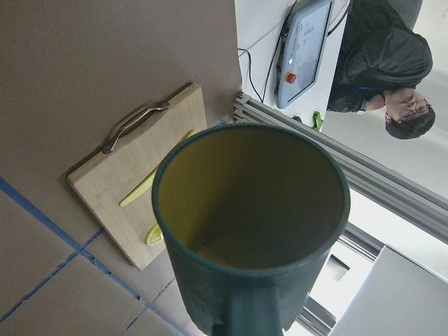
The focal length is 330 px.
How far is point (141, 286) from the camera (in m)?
0.744
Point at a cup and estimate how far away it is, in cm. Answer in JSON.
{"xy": [264, 260], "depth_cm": 20.3}
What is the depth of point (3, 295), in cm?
43.8
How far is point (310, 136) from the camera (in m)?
0.567
